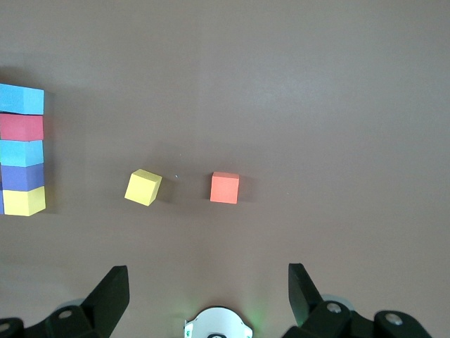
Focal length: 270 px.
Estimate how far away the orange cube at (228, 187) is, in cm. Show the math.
Real size ~ 6.0 cm
Edges: (212, 186), (238, 188)
Apparent size = sqrt((238 - 212)**2 + (188 - 186)**2) = 26 px
Depth = focal length * real size / apparent size = 270 * 6.0 / 26 = 62.3 cm
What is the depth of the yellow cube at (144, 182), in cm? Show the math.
Real size ~ 7.6 cm
Edges: (138, 202), (148, 172)
Apparent size = sqrt((148 - 138)**2 + (202 - 172)**2) = 32 px
Depth = focal length * real size / apparent size = 270 * 7.6 / 32 = 64.1 cm
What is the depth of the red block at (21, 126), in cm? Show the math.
Real size ~ 5.8 cm
Edges: (21, 140), (22, 114)
Apparent size = sqrt((22 - 21)**2 + (140 - 114)**2) = 26 px
Depth = focal length * real size / apparent size = 270 * 5.8 / 26 = 60.2 cm
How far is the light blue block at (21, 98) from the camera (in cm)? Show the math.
Real size ~ 5.9 cm
Edges: (19, 113), (23, 87)
Apparent size = sqrt((23 - 19)**2 + (113 - 87)**2) = 26 px
Depth = focal length * real size / apparent size = 270 * 5.9 / 26 = 61.3 cm
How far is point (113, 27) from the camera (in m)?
0.622
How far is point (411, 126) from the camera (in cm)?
64.0
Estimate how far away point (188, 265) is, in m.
0.728
